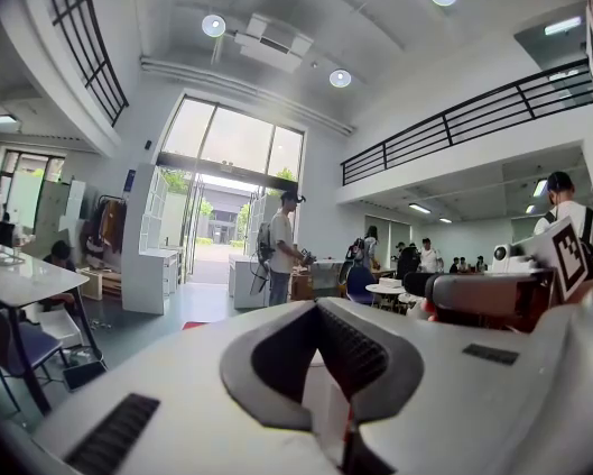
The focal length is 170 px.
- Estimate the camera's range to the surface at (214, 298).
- 2.49 m.
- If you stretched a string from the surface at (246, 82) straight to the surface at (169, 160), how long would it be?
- 2.18 m.
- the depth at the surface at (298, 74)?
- 2.94 m.
